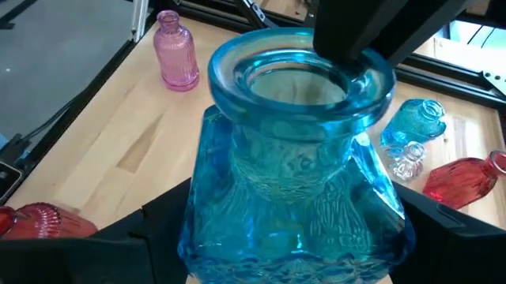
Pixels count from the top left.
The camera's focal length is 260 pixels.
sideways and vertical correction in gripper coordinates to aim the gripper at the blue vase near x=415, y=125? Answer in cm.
right by 22.1 cm, down by 5.5 cm
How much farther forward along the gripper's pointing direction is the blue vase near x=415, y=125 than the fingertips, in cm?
26.6 cm
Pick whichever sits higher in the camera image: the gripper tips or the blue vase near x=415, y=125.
the blue vase near x=415, y=125
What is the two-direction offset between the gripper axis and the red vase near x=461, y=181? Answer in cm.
right by 27.7 cm, down by 12.4 cm
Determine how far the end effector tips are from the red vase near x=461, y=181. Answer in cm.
37.6 cm
